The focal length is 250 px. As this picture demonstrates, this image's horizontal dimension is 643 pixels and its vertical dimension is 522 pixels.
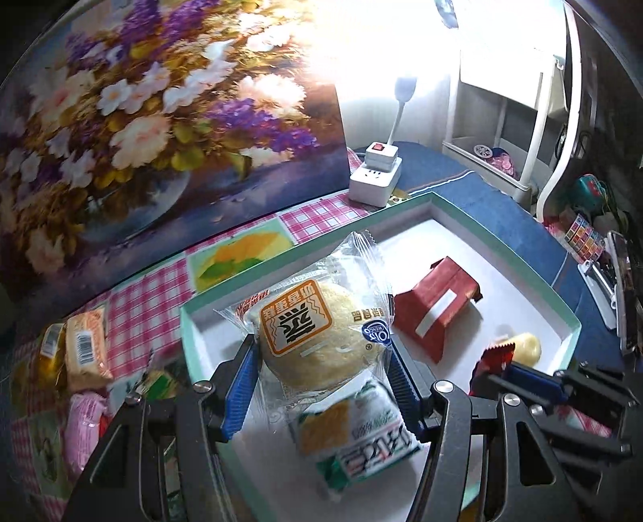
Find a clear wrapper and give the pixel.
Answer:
(318, 333)

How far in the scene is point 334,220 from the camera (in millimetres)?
282

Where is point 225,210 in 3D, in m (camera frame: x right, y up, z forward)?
(-0.114, 0.079, 0.273)

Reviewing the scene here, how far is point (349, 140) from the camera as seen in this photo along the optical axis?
422mm

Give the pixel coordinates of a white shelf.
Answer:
[523, 133]

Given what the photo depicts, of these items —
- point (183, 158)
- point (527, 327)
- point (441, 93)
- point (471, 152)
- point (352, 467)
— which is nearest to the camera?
point (352, 467)

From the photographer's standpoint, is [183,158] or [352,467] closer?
[352,467]

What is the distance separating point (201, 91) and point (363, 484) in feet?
1.24

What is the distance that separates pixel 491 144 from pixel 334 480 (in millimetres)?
877

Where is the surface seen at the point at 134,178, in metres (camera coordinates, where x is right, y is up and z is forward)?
(-0.209, 0.110, 0.203)

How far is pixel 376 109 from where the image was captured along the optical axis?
1.291 ft

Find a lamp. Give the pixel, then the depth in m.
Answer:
(376, 177), 0.287 m

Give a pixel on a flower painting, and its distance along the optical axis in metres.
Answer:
[153,121], 0.182 metres

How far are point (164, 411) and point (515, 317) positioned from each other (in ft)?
0.88

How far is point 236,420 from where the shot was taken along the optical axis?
75mm

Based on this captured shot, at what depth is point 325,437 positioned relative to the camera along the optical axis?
0.12 m

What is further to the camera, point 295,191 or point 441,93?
point 441,93

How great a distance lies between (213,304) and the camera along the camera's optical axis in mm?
196

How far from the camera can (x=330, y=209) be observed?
0.974 feet

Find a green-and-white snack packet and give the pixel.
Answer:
[358, 438]

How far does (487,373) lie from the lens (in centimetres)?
11.0

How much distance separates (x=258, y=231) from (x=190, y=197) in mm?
93
